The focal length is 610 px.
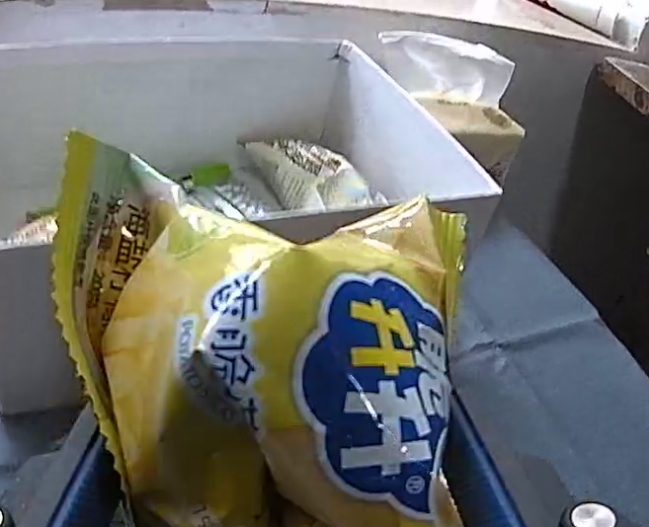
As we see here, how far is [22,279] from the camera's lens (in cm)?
23.3

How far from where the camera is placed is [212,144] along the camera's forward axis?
468mm

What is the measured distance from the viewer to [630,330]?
1310mm

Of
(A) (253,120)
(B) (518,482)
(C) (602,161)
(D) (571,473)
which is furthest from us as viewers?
(C) (602,161)

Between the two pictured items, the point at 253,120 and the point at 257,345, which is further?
the point at 253,120

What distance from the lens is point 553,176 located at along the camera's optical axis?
0.844 metres

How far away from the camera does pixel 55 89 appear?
1.250ft

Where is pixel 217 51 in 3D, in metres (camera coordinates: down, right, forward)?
(-0.155, -0.077, 0.422)

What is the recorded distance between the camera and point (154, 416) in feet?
0.293

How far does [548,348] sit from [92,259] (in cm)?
39.7

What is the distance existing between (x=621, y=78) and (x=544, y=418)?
1.674 ft

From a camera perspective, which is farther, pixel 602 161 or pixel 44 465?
pixel 602 161

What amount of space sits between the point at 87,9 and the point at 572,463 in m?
0.483

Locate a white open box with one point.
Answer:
[202,190]

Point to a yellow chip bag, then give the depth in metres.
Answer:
(290, 398), 0.083 metres

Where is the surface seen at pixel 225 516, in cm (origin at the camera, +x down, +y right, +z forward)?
(4.2, -1.6, 9.2)

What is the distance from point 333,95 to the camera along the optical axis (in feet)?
1.594

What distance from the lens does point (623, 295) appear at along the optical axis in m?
1.303

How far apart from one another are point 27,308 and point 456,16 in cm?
52.2
